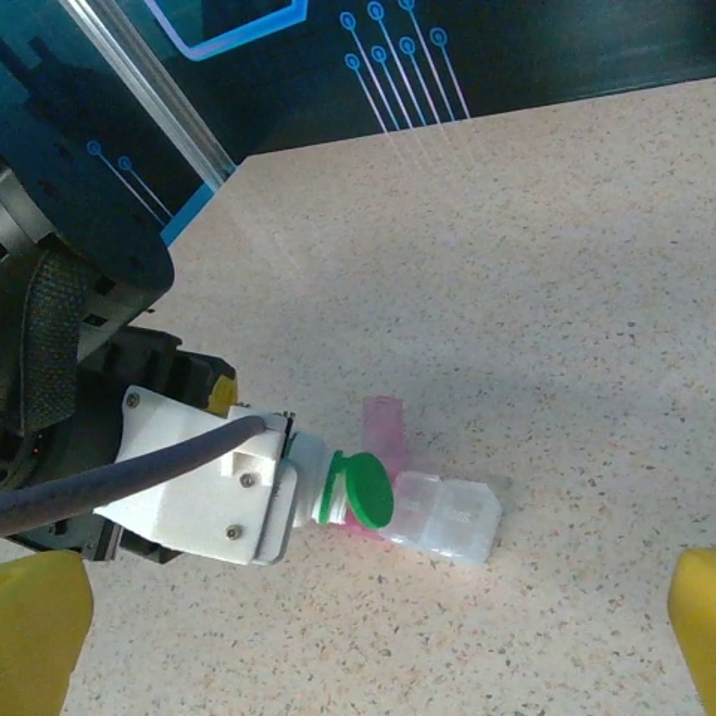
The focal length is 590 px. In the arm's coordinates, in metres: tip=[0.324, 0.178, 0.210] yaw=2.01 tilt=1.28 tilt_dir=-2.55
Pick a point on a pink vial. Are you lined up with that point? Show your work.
Pink vial: pixel (384, 428)
Spot straight below the gripper: below the picture
Gap right in the picture ≈ -0.080 m
Gap up in the picture ≈ 0.185 m
Picture right, in the arm's axes = (cos(yaw), sin(yaw)) = (cos(2.01), sin(2.01)) = (-0.425, 0.905)
Picture up, in the arm's axes = (-sin(yaw), cos(yaw)) = (-0.905, -0.425)
Move = gap right · picture right + gap up · picture up = -0.080 · (-0.425, 0.905) + 0.185 · (-0.905, -0.425) = (-0.133, -0.151) m
Goal = tip + move = (0.324, 0.178) + (-0.133, -0.151) = (0.191, 0.027) m
Length of the move = √((-0.133)² + (-0.151)²) = 0.201 m
Lined up (within 0.02 m)? 0.201 ≥ 0.02, so no
